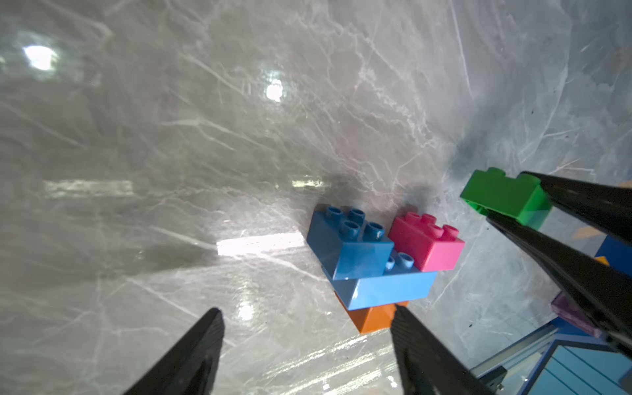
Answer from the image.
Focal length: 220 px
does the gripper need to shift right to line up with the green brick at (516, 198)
yes

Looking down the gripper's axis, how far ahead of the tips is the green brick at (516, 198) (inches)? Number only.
1.7

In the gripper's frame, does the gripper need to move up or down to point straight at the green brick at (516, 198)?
up

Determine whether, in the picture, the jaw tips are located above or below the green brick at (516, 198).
below

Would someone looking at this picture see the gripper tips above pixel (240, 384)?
yes

